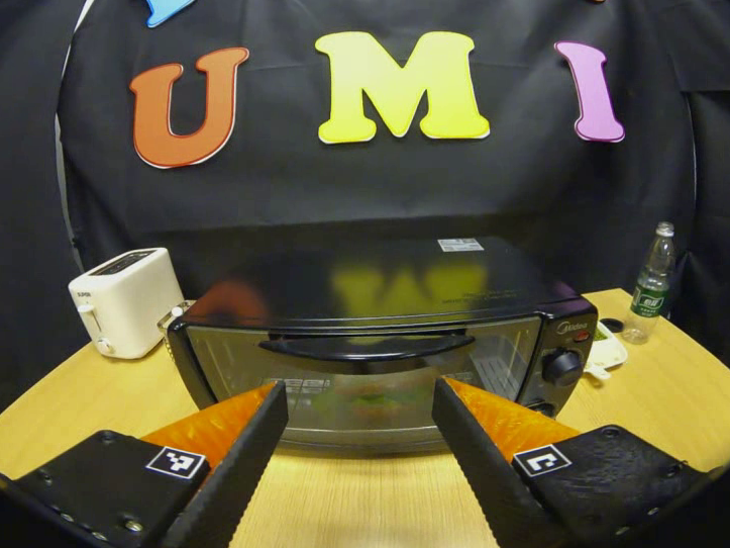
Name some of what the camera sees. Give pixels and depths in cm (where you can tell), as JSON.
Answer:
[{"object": "wooden table", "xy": [368, 504]}, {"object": "white toaster", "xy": [125, 301], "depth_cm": 38.7}, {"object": "black electric oven", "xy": [378, 322], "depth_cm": 20.6}, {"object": "sandwich", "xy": [378, 401]}]

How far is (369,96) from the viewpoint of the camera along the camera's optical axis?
0.535 m

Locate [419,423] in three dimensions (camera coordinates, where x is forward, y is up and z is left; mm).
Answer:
(241, -142, -45)

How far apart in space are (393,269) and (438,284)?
57 millimetres

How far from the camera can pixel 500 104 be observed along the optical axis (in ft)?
1.732

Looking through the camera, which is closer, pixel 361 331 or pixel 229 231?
pixel 361 331

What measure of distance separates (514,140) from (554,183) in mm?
132

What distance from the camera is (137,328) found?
0.410 m

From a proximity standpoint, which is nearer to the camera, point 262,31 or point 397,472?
point 397,472

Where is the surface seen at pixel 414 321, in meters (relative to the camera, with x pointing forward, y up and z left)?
(0.204, -0.035, -0.032)

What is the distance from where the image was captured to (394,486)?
0.788ft

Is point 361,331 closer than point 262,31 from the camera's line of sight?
Yes

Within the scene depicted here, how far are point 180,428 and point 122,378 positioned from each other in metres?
0.422

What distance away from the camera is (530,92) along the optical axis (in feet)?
1.673

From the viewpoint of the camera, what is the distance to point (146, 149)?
0.537 meters

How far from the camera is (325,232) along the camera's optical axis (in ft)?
1.941

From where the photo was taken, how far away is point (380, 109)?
0.542 m

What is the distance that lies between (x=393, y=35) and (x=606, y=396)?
0.807 metres
